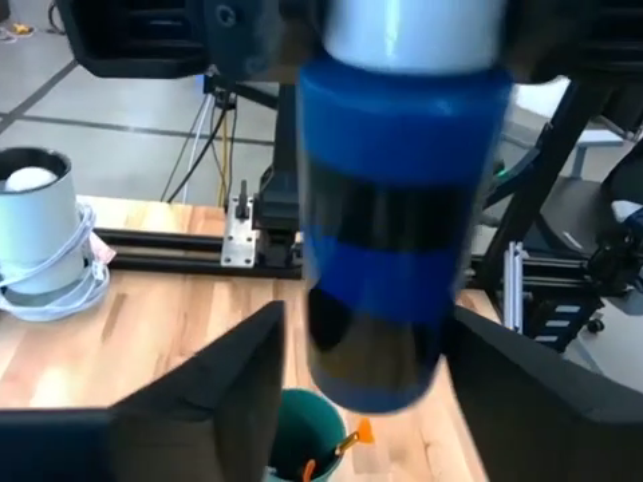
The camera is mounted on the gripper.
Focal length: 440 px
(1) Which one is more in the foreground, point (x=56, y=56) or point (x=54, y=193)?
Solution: point (x=54, y=193)
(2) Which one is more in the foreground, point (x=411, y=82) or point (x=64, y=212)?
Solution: point (x=411, y=82)
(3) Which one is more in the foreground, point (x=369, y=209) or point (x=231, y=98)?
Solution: point (x=369, y=209)
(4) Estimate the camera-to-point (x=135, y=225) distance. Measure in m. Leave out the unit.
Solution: 0.725
